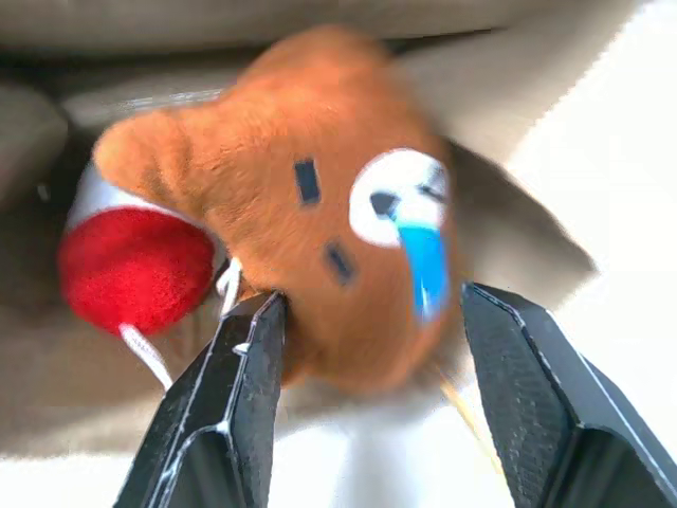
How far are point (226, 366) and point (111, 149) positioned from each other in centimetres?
5.0

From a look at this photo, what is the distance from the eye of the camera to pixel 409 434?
12.8 centimetres

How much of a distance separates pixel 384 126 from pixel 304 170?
2.8cm

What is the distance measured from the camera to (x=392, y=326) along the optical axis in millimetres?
104

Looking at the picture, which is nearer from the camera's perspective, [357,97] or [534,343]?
[534,343]

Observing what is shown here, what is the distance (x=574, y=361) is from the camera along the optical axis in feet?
0.22

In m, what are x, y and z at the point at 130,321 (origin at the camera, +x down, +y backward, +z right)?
(0.021, -0.127, -0.062)

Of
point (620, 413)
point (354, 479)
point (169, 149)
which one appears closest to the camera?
point (620, 413)

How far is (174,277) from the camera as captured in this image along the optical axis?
5.16 inches

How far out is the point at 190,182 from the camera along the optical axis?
3.30 inches

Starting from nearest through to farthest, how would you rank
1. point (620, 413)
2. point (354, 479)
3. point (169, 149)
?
1. point (620, 413)
2. point (169, 149)
3. point (354, 479)

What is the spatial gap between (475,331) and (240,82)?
8.8 cm

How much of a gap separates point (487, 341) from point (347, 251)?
1.44 inches

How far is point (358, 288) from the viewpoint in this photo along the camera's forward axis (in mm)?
100

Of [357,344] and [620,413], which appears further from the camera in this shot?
[357,344]

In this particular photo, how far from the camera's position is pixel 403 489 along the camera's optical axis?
119 mm

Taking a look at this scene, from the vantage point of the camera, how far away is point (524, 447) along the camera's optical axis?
0.07m

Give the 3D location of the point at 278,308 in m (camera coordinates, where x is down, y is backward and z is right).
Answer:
(0.012, -0.095, -0.012)

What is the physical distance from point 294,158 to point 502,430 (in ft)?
0.23

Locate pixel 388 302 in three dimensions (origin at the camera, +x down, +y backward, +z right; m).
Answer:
(0.012, -0.102, 0.014)

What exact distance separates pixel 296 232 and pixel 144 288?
6.2cm

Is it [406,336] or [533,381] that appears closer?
[533,381]

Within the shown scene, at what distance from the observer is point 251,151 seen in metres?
0.09
